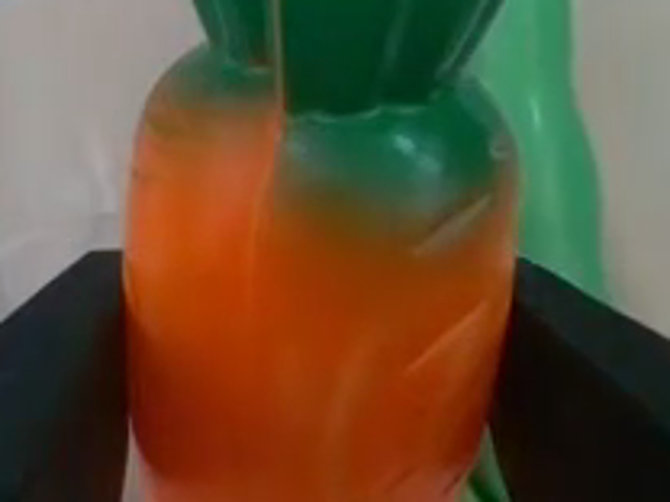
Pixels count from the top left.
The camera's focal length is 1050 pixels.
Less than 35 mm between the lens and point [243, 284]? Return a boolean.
false
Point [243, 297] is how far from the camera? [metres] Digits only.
0.079
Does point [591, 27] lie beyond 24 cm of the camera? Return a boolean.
false
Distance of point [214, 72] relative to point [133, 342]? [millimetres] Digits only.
25
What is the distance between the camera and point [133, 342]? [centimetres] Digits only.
9.0
